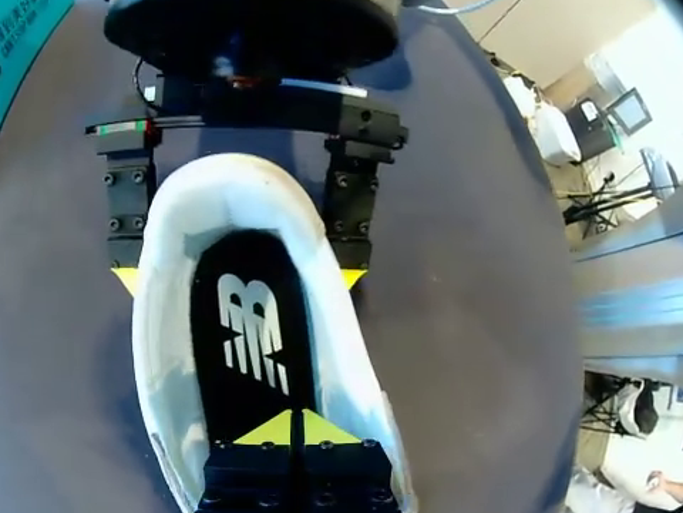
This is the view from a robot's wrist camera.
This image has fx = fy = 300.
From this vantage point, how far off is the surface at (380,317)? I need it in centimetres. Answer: I'd estimate 20.0 centimetres.
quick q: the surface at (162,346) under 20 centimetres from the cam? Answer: Yep
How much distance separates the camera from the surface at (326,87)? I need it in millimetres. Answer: Maybe 99 millimetres.
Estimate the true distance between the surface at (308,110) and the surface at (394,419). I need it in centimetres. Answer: ~19.2 centimetres
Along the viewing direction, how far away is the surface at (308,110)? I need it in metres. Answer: That's 0.101 metres.
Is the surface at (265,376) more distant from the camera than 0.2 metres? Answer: Nope
